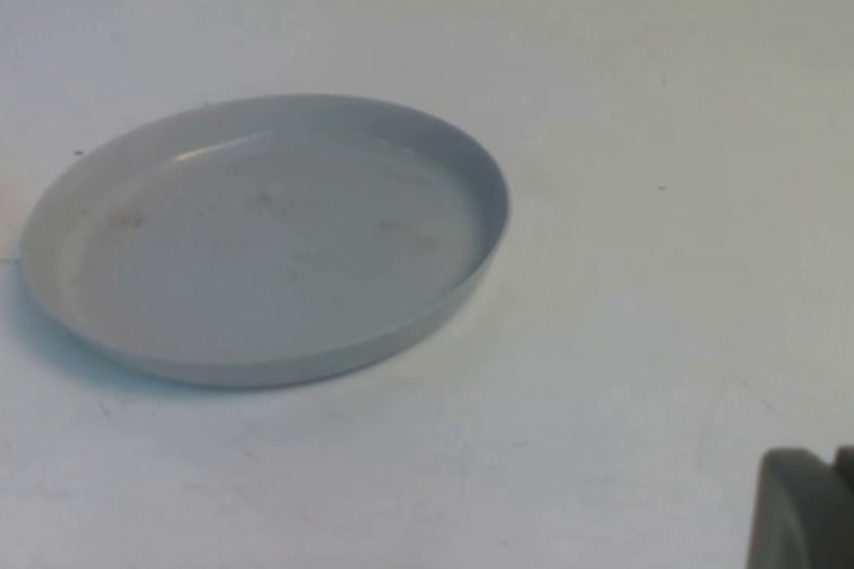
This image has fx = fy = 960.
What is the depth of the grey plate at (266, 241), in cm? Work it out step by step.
True size ≈ 18.7 cm
Edges: (24, 271), (506, 211)
Size in the image = √((506 - 24)² + (271 - 211)²) = 486 px
Distance = focal length × true size / size in the image = 960 × 18.7 / 486 = 36.9 cm
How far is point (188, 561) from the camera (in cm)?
28.2
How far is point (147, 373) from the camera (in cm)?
34.0
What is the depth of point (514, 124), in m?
0.470
